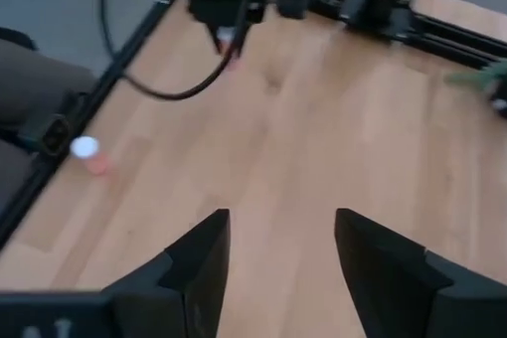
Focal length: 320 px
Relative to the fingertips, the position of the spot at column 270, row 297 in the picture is lower.
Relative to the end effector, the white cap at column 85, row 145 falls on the left.
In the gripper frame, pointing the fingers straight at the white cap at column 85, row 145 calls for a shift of 0.204 m left and 0.048 m down.
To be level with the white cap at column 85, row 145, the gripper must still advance 0.258 m.
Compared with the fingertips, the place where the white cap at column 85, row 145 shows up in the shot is higher.
